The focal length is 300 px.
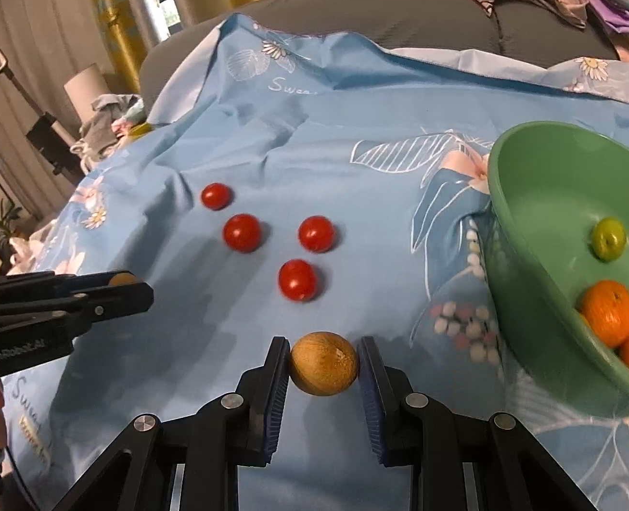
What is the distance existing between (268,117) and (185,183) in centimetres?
13.2

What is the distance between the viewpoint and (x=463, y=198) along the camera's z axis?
17.3 centimetres

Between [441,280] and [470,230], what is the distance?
35mm

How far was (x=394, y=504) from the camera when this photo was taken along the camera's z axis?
0.097 meters

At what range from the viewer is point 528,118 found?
11.29 inches

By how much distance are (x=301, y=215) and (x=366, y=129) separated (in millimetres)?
149

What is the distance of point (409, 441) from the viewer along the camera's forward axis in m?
0.063

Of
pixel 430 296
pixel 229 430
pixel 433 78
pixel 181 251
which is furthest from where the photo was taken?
pixel 433 78

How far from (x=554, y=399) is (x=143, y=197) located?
389 millimetres

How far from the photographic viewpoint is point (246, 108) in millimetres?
420

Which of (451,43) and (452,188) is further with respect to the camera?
(451,43)

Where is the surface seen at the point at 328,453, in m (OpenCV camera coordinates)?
(0.006, 0.098, 0.124)

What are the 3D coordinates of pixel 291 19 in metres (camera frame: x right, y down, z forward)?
(-0.045, -0.419, 0.401)

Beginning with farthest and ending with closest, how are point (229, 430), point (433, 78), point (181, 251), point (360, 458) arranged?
point (433, 78) → point (181, 251) → point (360, 458) → point (229, 430)

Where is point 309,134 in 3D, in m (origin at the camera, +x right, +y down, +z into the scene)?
(-0.007, -0.140, 0.323)

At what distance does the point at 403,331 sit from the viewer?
6.33 inches

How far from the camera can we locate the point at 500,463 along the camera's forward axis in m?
0.045

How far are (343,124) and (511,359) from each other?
1.011 feet

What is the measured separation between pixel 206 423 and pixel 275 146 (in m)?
0.279

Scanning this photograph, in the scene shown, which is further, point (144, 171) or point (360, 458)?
point (144, 171)

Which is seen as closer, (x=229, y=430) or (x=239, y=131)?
(x=229, y=430)

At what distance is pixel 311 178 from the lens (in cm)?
26.1

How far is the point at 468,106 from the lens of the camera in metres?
0.324
